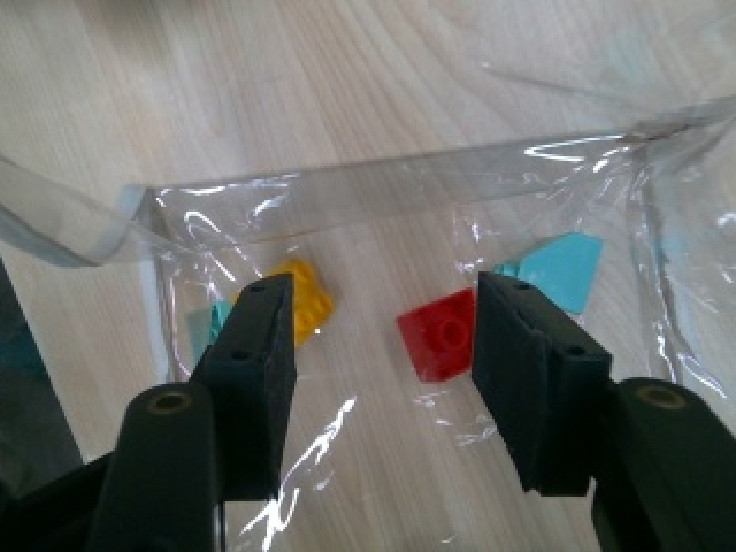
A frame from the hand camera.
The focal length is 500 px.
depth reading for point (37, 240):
149 millimetres
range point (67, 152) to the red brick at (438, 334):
195 millimetres
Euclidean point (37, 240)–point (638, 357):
247 millimetres
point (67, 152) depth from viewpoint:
234 millimetres
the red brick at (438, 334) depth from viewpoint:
213 millimetres
